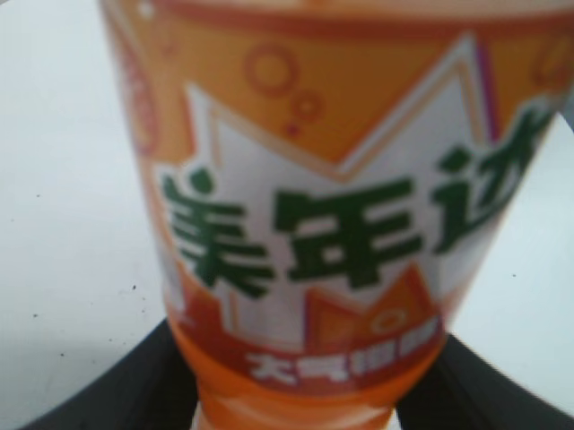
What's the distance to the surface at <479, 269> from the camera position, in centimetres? about 21.9 centimetres
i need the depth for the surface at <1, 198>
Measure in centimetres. about 24.8 centimetres
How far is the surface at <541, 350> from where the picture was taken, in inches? about 7.5 inches
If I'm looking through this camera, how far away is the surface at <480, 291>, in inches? about 8.4 inches
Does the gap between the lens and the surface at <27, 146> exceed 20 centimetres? yes
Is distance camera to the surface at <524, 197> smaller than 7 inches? no
